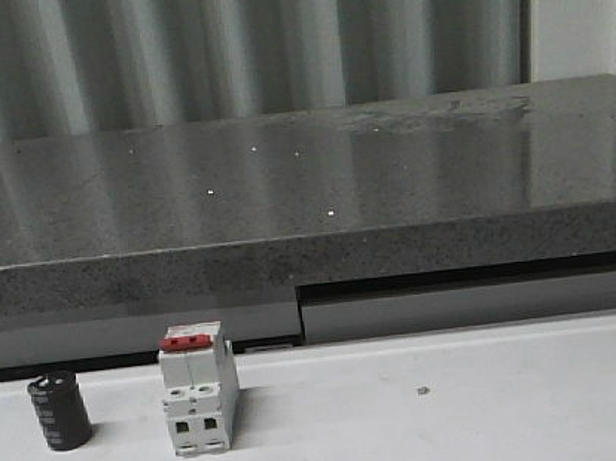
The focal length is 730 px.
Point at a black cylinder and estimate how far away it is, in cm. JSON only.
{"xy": [54, 393], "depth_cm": 47.5}
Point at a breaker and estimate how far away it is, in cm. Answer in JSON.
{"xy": [197, 360], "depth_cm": 45.6}
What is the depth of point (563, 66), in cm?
109.5
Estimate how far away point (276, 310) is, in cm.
58.8
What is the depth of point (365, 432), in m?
0.473
